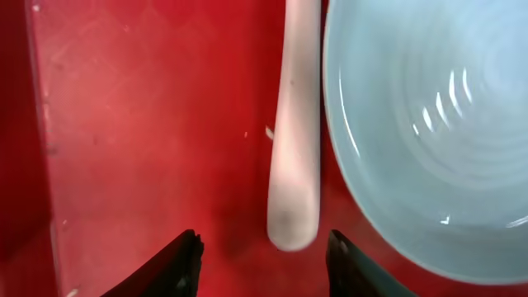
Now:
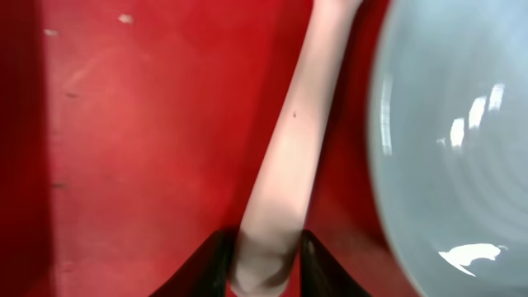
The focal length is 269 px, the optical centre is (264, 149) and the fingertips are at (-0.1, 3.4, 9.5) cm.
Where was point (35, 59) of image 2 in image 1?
[25, 34]
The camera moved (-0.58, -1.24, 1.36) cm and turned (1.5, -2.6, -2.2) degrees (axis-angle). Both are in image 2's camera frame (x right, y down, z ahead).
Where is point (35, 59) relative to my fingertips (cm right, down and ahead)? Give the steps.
Same point in image 1: (25, 34)
Lens distortion: small
Without the rotation = (25, 34) rotated by (-1.5, 2.6, 2.2) degrees = (53, 38)
Shift in y = 38 − 59 = -21 px
Pixels from centre = 38 − 149 = -111 px
Depth = (focal length × move down − pixels from centre × move ahead) / shift = (269 × (-1.24) − (-111) × 1.36) / (-21) = (-333.56 − (-150.96)) / (-21) = -182.6 / (-21) = 8.7 cm
Right of the camera = (x − centre x) × depth / focal length = (35 − 264) × 8.7 / 269 = -7.4 cm
Down from the camera = (y − centre y) × depth / focal length = (59 − 149) × 8.7 / 269 = -2.9 cm
Offset = (right, down, depth) − fingertips = (-7.4, -2.9, 8.7) − (-0.1, 3.4, 9.5) = (-7.3, -6.3, -0.8) cm
Between the fingers? no
